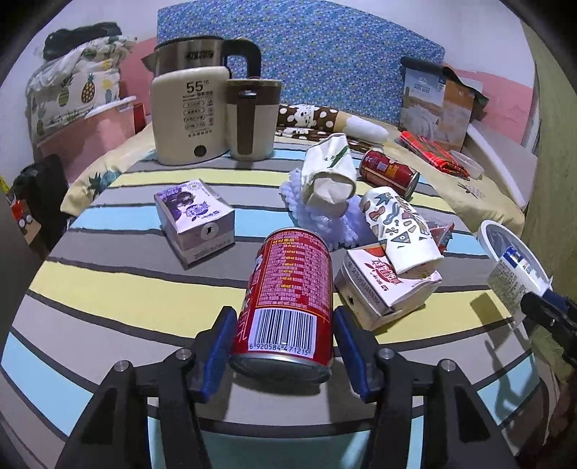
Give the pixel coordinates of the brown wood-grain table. Not in view.
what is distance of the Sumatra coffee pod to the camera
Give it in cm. Sumatra coffee pod not found.
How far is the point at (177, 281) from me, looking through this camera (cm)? 15.6 cm.
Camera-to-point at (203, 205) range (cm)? 17.2 cm.
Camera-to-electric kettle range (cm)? 25.3 cm.
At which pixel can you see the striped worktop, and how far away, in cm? (108, 281), 14.4 cm
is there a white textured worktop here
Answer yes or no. No.
